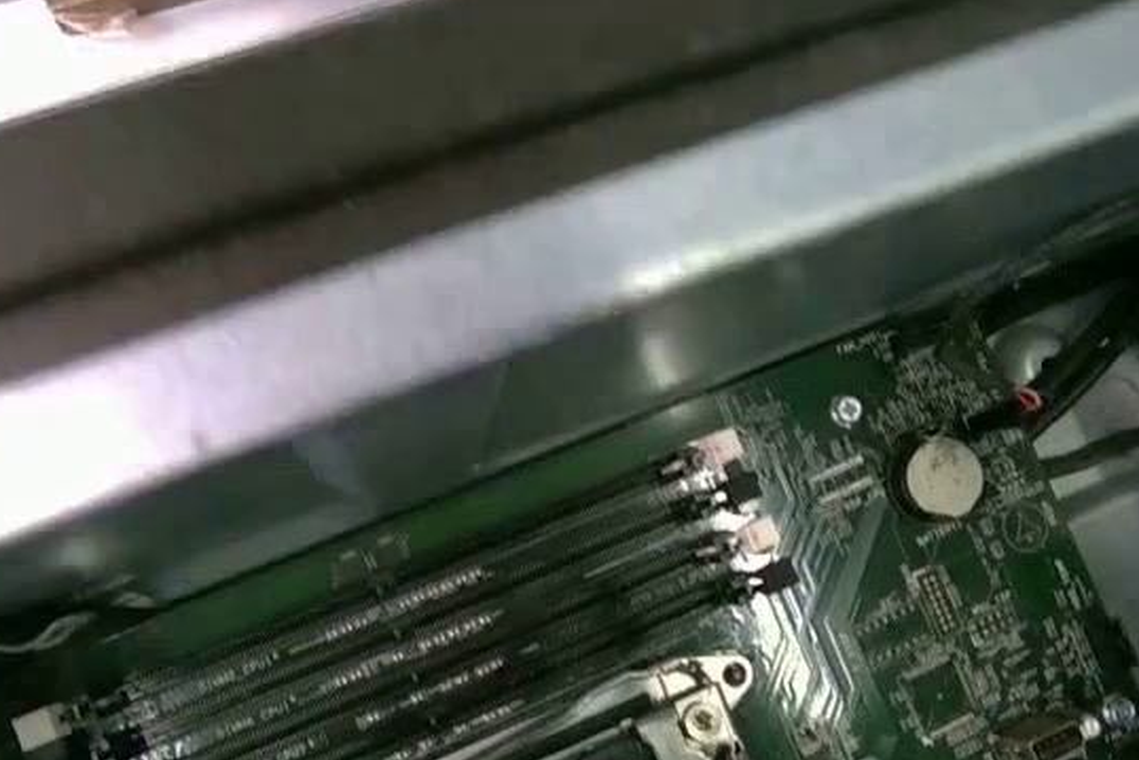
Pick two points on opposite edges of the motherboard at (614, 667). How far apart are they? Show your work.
Physical span ≈ 26.0 cm
Edge pixels: (5, 667), (1137, 667)
Span in the image = 1137 − 5 = 1132 px
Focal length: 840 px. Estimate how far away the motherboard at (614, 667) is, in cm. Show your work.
Depth = focal length × physical span / span in the image = 840 × 26.0 / 1132 = 19.3 cm
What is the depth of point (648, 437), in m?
0.195
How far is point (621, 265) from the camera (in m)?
0.044
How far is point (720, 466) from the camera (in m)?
0.182
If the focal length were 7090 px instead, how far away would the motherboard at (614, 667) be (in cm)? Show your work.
Depth = focal length × physical span / span in the image = 7090 × 26.0 / 1132 = 162.8 cm
